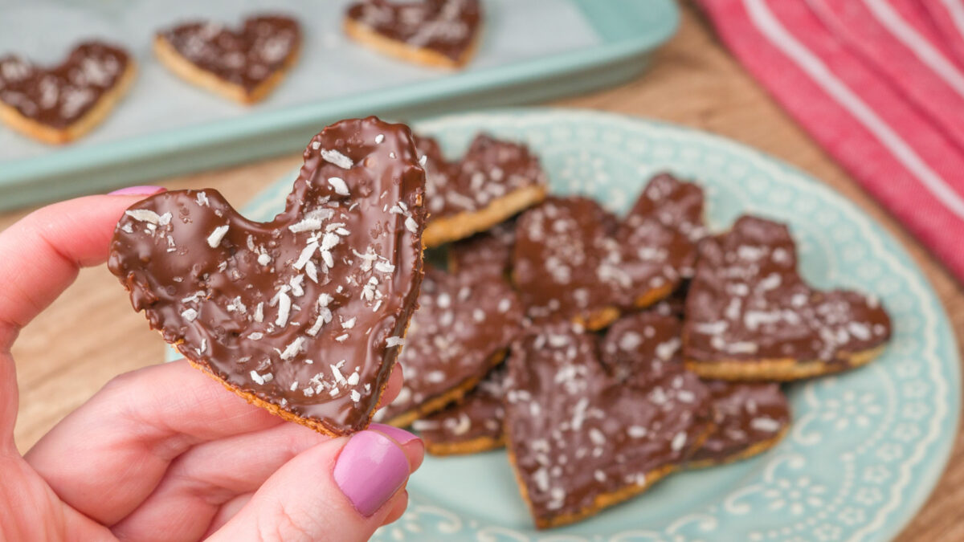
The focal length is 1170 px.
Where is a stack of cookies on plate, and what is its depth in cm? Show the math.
Location: (607, 331)
Edges: (418, 311), (866, 362)
Apparent span = √((866 - 418)² + (362 - 311)²) = 451 px
Actual span ≈ 14.0 cm
Distance = focal length × actual span / apparent span = 1170 × 14.0 / 451 = 36.3 cm
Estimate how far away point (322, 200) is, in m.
0.251
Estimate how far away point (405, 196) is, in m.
0.246
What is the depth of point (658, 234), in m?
0.388
